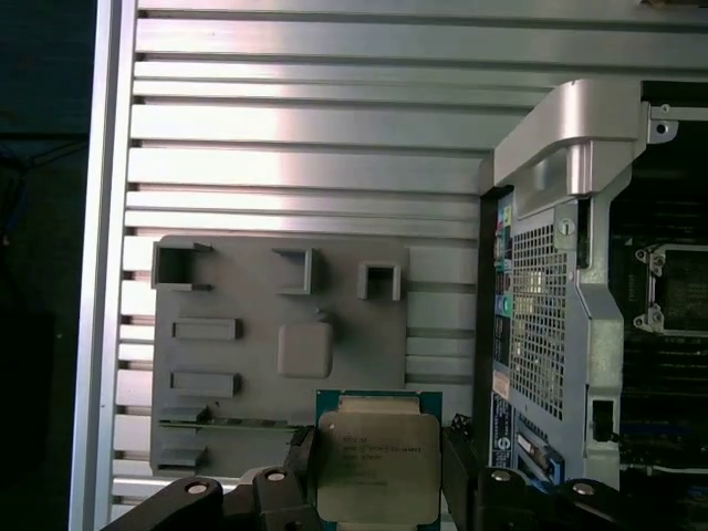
which one is more distant the cpu seen at (376, 444) or the fixture seen at (256, 311)
The fixture
distance the fixture seen at (256, 311) and the spot at (520, 240)
22cm
Find the depth of the spot at (133, 268).
39cm
What's the depth of the spot at (186, 460) in this frame?
35cm
Let me know the depth of the spot at (520, 240).
31cm
Out of the spot at (668, 116) and the spot at (445, 272), which is closer in?
The spot at (668, 116)
I'm trying to tell which is farther from the camera, the spot at (459, 201) or the spot at (534, 220).
The spot at (459, 201)
